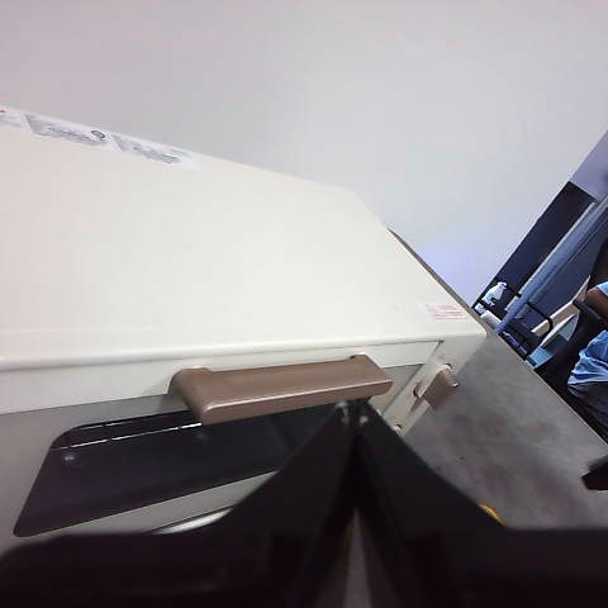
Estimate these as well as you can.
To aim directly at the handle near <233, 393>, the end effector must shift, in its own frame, down.
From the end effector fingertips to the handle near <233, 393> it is 153mm.
